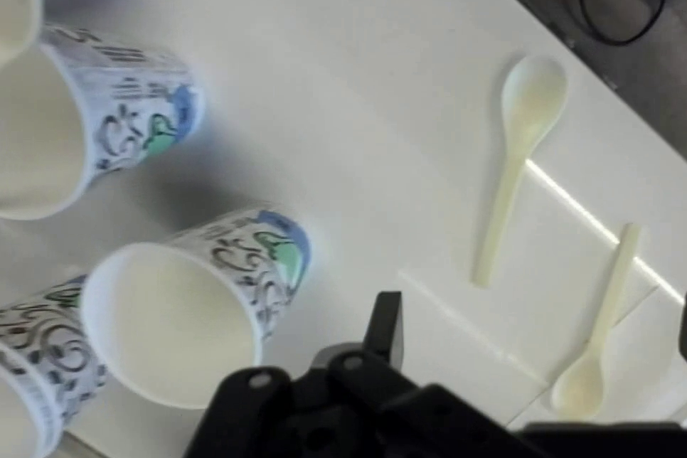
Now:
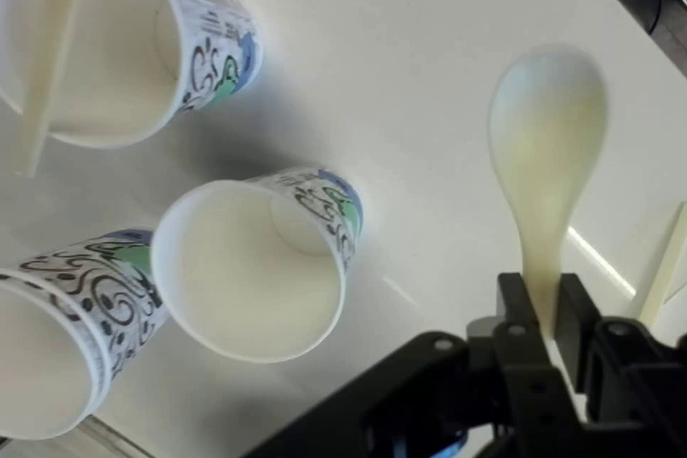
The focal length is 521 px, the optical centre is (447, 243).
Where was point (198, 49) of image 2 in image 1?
[108, 118]
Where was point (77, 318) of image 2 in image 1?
[22, 371]
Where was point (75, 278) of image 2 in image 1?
[27, 331]
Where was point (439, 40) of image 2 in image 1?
[370, 77]
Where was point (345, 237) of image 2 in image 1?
[272, 283]
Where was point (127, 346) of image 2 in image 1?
[81, 391]
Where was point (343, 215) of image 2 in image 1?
[273, 260]
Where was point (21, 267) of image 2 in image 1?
out of view
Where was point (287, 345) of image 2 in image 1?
hidden
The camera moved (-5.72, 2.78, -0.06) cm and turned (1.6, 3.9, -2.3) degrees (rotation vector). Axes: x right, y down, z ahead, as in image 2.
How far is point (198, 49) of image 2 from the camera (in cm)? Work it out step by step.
In image 1: (108, 118)
Lens distortion: small
Corrected for the turn = (108, 118) rotated by (-1.6, -3.9, 2.3) degrees = (63, 113)
Shift in x = 63 - 198 = -135 px
Pixels from centre = 63 - 447 = -384 px
Depth = (focal length * move right - pixels from centre * move ahead) / shift = (521 * (-5.72) - (-384) * (-0.06)) / (-135) = (-2980.12 - 23.04) / (-135) = -3003.16 / (-135) = 22.2 cm
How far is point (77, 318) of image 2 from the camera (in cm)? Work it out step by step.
In image 1: (22, 371)
Lens distortion: small
Corrected for the turn = (22, 371) rotated by (-1.6, -3.9, 2.3) degrees = (-50, 376)
Shift in x = -50 - 77 = -127 px
Pixels from centre = -50 - 447 = -497 px
Depth = (focal length * move right - pixels from centre * move ahead) / shift = (521 * (-5.72) - (-497) * (-0.06)) / (-127) = (-2980.12 - 29.82) / (-127) = -3009.94 / (-127) = 23.7 cm
